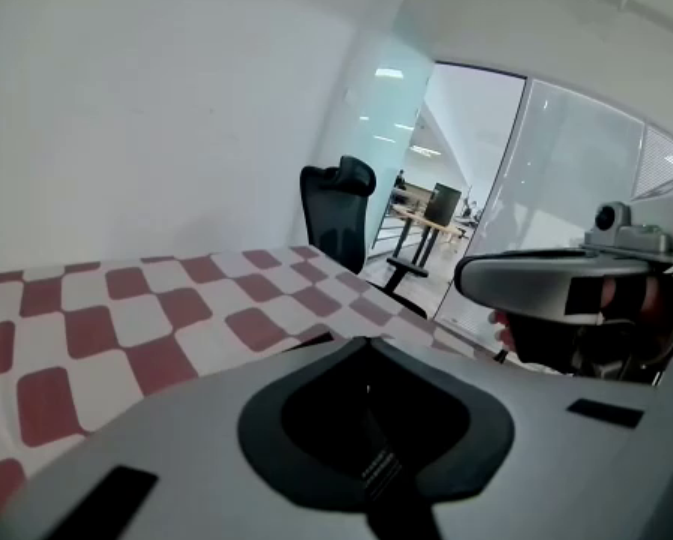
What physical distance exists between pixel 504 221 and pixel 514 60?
1.40 m

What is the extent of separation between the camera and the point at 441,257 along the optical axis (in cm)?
304.7

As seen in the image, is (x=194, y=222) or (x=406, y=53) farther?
(x=406, y=53)

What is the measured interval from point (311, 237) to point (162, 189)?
2.055 ft

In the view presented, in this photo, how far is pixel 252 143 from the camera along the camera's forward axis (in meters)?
0.91

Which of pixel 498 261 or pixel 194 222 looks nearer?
pixel 498 261

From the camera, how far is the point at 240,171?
3.102 feet

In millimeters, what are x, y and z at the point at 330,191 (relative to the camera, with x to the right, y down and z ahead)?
(-32, -358, 994)

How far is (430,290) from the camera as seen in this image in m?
2.69

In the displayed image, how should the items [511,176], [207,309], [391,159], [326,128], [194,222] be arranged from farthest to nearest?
[391,159]
[511,176]
[326,128]
[194,222]
[207,309]

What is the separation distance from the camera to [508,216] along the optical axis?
1501 millimetres

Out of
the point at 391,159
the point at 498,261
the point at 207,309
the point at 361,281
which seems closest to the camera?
the point at 498,261

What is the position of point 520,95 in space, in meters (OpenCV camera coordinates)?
(1.536, -1.427, 1.173)

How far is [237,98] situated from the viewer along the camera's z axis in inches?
28.94

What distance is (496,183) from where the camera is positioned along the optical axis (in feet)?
4.88

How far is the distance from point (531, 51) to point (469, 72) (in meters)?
0.59

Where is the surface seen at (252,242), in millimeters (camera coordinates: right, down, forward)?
(-463, -144, 1220)

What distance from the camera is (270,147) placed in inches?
38.84

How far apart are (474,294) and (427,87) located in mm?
2428

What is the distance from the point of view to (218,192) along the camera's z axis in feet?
3.02

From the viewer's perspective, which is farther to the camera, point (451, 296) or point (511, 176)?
point (451, 296)

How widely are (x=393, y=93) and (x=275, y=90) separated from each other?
1.03m

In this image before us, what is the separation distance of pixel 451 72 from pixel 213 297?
2.56 metres
